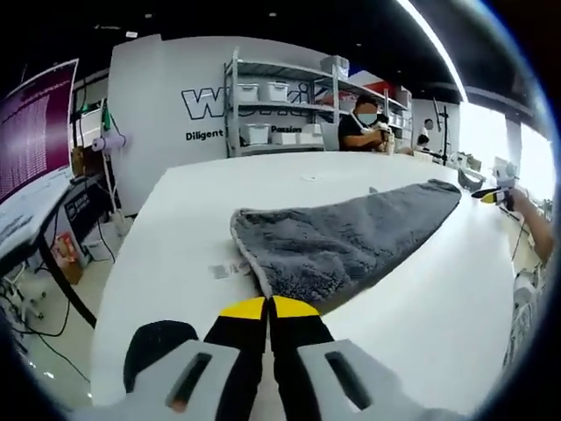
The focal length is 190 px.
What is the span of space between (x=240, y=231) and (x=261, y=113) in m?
2.787

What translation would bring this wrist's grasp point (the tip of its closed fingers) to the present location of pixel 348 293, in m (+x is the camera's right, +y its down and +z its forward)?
(0.070, 0.022, 0.020)

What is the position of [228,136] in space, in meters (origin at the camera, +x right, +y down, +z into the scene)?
(-0.648, -1.081, 2.434)

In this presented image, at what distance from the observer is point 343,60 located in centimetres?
208.5

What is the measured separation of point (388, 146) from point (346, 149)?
395 mm

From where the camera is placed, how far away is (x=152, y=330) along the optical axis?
9.2cm

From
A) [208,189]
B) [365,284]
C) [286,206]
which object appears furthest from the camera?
[208,189]

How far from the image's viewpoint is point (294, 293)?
0.441 feet

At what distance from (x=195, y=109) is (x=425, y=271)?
2748 millimetres

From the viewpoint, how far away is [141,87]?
1.514m

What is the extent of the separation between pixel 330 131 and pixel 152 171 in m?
2.268

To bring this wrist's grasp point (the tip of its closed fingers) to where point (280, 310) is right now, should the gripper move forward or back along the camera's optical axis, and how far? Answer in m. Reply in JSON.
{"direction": "back", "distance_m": 0.035}

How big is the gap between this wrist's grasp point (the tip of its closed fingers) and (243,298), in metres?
0.053

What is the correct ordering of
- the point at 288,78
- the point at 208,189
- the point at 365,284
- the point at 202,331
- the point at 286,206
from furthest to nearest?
the point at 288,78 > the point at 208,189 > the point at 286,206 > the point at 365,284 > the point at 202,331

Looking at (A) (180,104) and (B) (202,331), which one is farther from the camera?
(A) (180,104)

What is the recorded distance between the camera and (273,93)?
185.1 cm

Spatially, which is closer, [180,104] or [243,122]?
[180,104]

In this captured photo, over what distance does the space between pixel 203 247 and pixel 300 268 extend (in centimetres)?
14.3

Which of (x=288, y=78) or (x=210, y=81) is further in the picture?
(x=288, y=78)

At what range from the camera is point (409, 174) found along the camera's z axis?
0.641 meters

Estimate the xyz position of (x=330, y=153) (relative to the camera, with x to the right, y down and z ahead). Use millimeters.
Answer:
(351, -361, 1073)

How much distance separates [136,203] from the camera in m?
2.094

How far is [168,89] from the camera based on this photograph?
176.9 centimetres

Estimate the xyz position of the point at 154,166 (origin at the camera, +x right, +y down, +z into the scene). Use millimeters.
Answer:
(-1612, -620, 2074)

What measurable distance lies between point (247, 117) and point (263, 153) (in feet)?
1.994

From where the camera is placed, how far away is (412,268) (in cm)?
17.2

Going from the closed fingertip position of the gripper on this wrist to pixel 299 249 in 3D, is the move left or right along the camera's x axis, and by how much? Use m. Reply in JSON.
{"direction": "right", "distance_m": 0.029}
